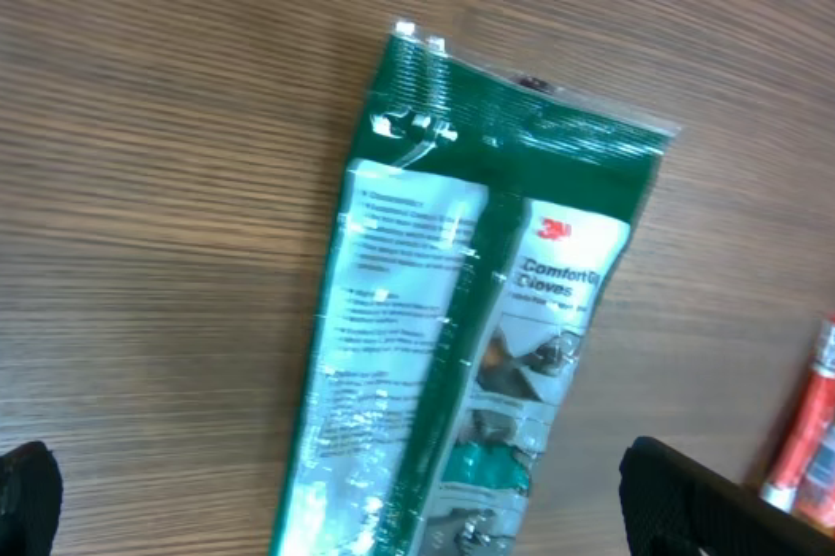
Counting only the direction the gripper points, the package at (500, 173) is ahead of the jaw tips by 12.1 centimetres.
In the eye-in-hand camera, the up/down gap between the gripper's aim and the package at (500, 173) is 2.5 centimetres up.
Along the tool axis, the barcode at (832, 370) sits beyond the tool tip by 20.5 centimetres.
The horizontal offset in the image from the tool tip to the package at (500, 173) is 5.6 centimetres right.
